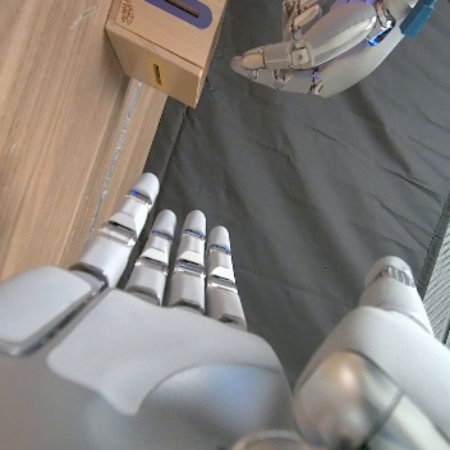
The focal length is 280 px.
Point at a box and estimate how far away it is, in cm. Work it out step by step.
Location: (161, 30)
Edges: (106, 22), (212, 53)
Size in pixels = sqrt((212 - 106)^2 + (53 - 22)^2) = 110 px
Actual size ≈ 9.4 cm
Distance = focal length * actual size / size in pixels = 280 * 9.4 / 110 = 23.9 cm
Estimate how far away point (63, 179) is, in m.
0.266
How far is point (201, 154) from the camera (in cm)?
69.6
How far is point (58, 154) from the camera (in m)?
0.242
